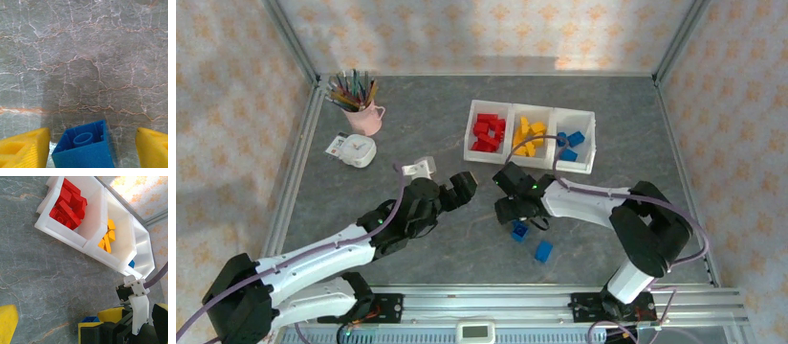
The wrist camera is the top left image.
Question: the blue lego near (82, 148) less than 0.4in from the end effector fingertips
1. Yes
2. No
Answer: 2. No

